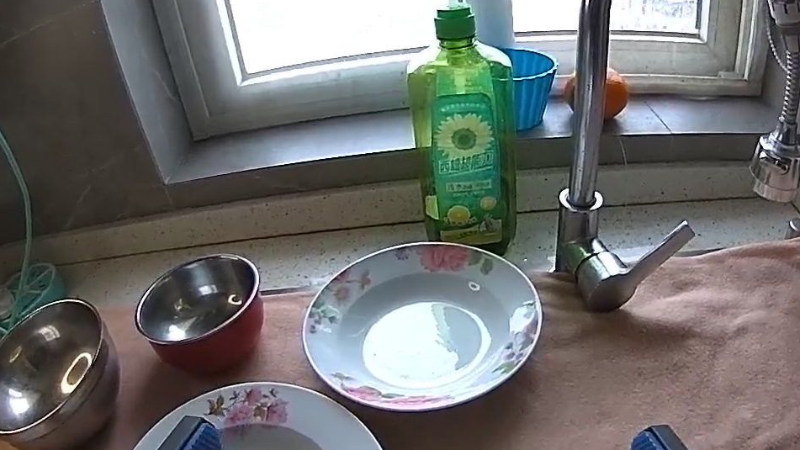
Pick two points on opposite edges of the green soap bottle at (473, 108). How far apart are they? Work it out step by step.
Real size ≈ 8.5 cm
Edges: (411, 112), (513, 107)
Apparent size = √((513 − 411)² + (112 − 107)²) = 102 px
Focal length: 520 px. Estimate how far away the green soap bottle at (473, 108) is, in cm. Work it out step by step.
Distance from the camera = focal length × real size ÷ apparent size = 520 × 8.5 ÷ 102 = 43.3 cm
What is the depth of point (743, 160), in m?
0.52
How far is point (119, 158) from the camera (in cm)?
51.5
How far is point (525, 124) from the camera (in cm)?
53.0
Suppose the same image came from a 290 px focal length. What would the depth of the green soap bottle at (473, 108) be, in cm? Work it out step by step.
Distance from the camera = focal length × real size ÷ apparent size = 290 × 8.5 ÷ 102 = 24.2 cm
